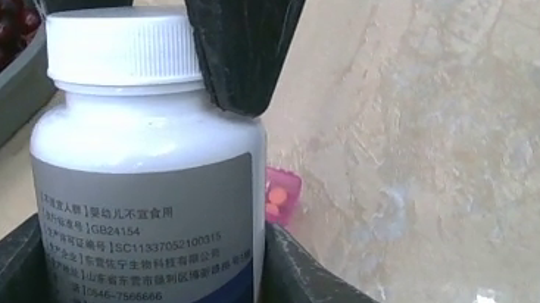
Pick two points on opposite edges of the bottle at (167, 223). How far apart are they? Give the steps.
True size ≈ 4.6 cm
Edges: (40, 223), (264, 223)
Size in the image = 264 - 40 = 224 px
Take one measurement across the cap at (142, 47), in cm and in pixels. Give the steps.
True size ≈ 2.8 cm
Edges: (47, 47), (194, 47)
Size in the image = 194 - 47 = 147 px
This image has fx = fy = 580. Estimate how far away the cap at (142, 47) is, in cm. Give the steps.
Distance from the camera = focal length * true size / size in the image = 580 * 2.8 / 147 = 11.0 cm
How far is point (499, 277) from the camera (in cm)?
28.9
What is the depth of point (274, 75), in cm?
11.2
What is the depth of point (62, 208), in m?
0.109
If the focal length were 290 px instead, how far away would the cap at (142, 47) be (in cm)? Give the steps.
Distance from the camera = focal length * true size / size in the image = 290 * 2.8 / 147 = 5.5 cm
